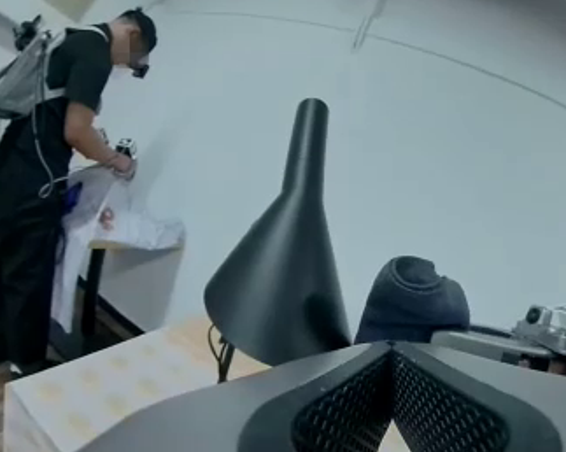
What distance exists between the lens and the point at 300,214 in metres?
0.26

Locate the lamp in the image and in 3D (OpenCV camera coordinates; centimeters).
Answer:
[288, 277], at (0.3, 4.3, 22.7)

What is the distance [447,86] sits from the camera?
104.3 centimetres

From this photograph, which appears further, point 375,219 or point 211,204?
point 211,204

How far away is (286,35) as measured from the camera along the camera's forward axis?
1409 mm

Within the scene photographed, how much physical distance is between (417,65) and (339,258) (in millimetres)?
1080

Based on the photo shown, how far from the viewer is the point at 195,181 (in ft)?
5.13

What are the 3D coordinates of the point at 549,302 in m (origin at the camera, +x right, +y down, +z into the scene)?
(1.204, 0.405, 0.802)

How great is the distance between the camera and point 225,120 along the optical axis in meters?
1.51

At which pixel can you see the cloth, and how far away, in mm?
[414,296], 187 mm

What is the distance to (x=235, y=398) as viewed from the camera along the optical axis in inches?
3.15

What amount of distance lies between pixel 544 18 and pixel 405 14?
3.009ft

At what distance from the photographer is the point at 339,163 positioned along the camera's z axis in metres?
1.24

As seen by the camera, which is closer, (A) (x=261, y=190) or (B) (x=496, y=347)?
(B) (x=496, y=347)

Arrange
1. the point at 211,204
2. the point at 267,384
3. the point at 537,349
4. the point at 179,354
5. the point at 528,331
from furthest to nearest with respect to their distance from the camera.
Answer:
the point at 211,204 > the point at 179,354 > the point at 528,331 > the point at 537,349 > the point at 267,384

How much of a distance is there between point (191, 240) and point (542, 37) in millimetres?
2370

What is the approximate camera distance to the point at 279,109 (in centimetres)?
138.4

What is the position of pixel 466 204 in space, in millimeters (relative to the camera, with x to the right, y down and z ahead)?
(818, -96, 994)

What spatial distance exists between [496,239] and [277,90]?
1.38 metres
